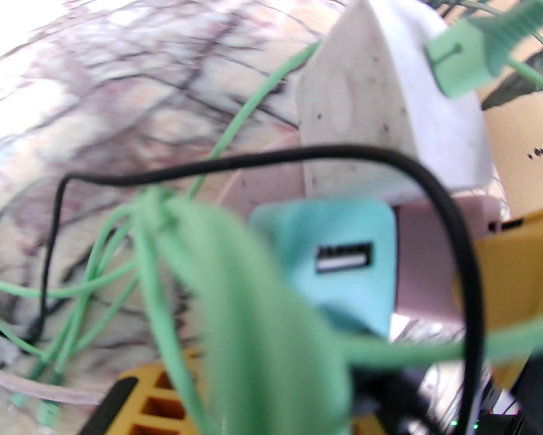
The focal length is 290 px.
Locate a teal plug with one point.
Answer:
(335, 255)

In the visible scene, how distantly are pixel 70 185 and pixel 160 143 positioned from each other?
1.89 inches

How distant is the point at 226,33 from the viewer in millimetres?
163

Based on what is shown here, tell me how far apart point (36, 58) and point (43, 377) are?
0.178 metres

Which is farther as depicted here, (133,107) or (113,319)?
(133,107)

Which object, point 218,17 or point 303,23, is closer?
point 218,17

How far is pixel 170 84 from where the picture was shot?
0.456 feet

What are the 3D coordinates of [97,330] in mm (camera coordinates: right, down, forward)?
(-64, 51, 99)

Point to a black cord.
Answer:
(297, 159)

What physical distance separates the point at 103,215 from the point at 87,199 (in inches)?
0.44

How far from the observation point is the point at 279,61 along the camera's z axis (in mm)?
170

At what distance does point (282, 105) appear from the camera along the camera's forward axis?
15.9 cm

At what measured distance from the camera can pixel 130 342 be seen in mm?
102

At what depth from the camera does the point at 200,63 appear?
0.149 metres

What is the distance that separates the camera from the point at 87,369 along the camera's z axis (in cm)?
9.2

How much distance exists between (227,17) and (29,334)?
0.744ft

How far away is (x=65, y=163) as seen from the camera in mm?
111

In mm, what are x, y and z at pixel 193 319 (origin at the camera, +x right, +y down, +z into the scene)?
(-23, 47, 114)

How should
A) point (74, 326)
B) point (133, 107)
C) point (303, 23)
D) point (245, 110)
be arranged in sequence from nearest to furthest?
point (74, 326)
point (133, 107)
point (245, 110)
point (303, 23)
